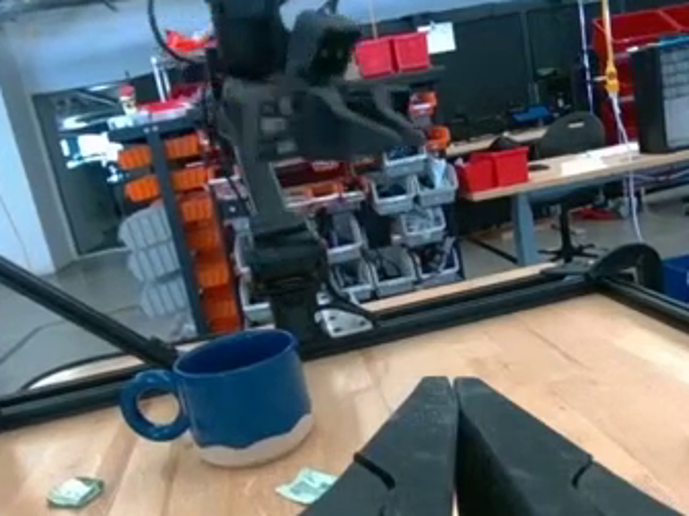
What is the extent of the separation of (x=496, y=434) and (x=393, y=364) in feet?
2.024

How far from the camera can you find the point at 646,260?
2.575 ft

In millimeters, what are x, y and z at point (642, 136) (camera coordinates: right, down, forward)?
(1113, -451, 2435)

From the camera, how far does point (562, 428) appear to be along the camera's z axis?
491mm

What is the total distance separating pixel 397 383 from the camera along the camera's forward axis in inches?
25.15

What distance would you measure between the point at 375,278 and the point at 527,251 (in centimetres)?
67.8

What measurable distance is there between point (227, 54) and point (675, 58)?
2184 mm

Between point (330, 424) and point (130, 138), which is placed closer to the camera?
point (330, 424)

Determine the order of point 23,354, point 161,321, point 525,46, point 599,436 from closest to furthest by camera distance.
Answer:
point 599,436 → point 161,321 → point 23,354 → point 525,46

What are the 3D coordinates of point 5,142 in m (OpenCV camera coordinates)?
(-2.517, -0.849, 5.139)

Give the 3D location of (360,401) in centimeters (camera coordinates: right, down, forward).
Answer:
(1.6, 13.4, 61.3)

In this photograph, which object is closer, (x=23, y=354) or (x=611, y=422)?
(x=611, y=422)

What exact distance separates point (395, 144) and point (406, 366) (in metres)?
0.261

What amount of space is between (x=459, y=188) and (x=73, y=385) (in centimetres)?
173.1

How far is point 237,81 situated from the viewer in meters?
0.577

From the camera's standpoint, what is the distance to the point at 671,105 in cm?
232.5

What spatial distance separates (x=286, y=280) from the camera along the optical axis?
753mm

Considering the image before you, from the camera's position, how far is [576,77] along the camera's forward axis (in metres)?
4.382

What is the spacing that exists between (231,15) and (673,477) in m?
0.484

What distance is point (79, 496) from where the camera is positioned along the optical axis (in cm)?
54.1

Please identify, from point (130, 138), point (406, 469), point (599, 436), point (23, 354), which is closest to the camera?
point (406, 469)

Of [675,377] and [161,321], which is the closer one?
[675,377]

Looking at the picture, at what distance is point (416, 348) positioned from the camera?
724mm
